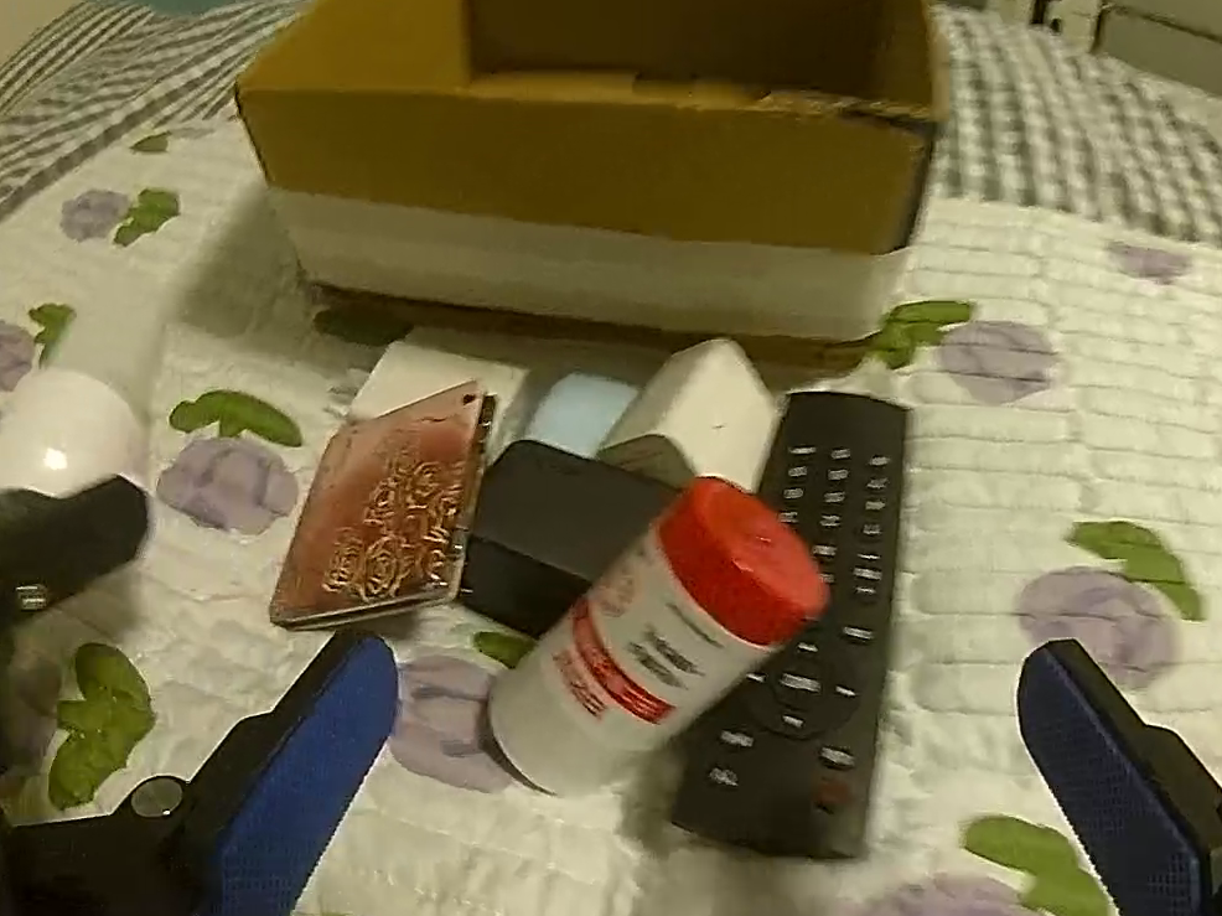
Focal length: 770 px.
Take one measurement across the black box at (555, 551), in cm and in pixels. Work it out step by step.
Real span ≈ 5.1 cm
Opposite edges: (527, 633), (588, 459)
Span in pixels = √((588 - 527)² + (633 - 459)²) = 184 px
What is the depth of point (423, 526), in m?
0.18
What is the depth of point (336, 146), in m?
0.20
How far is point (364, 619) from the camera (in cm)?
18.8
